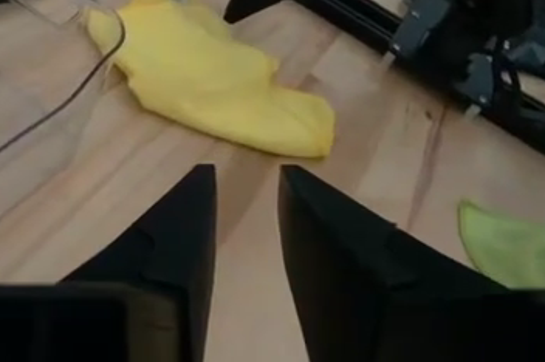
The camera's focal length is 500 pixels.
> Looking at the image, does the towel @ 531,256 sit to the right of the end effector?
yep
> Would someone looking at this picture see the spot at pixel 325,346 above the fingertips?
nope
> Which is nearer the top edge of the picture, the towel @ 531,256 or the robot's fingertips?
the robot's fingertips
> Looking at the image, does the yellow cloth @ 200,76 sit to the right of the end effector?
nope
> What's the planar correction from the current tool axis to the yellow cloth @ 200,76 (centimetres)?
left by 1.9 centimetres, down by 6.3 centimetres
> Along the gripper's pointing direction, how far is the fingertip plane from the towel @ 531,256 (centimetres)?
22.4 centimetres
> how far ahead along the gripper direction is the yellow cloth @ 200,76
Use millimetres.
305 millimetres
